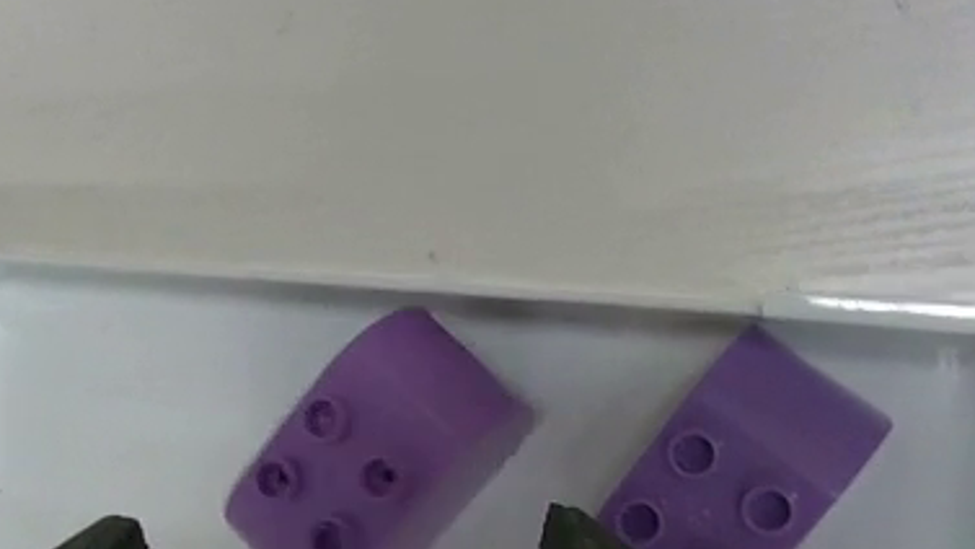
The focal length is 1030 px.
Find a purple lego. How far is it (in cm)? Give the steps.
Position in the image: (771, 438)
Edge pixels: (673, 413), (812, 525)
Size in the image = sqrt((812 - 673)^2 + (525 - 413)^2) = 179 px
Physical size: about 3.1 cm
Depth = focal length * physical size / size in the image = 1030 * 3.1 / 179 = 17.8 cm
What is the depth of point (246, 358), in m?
0.250
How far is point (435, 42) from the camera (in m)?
0.230
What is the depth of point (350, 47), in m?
0.239
